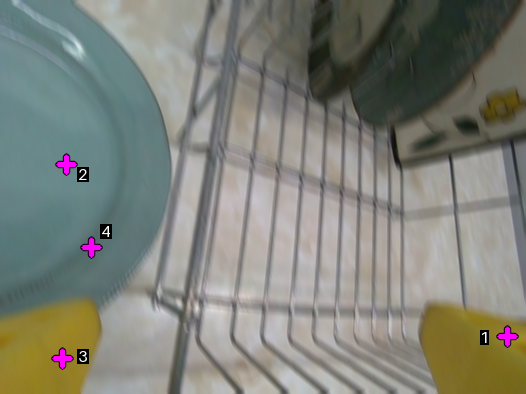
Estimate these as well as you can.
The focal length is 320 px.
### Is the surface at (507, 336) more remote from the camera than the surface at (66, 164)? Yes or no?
No

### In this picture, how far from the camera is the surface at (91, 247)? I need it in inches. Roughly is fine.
That's 7 inches.

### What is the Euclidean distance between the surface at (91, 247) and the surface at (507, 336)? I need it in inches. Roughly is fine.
Roughly 8 inches in a straight line.

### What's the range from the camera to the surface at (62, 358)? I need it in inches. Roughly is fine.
The camera is 3 inches from the surface at (62, 358).

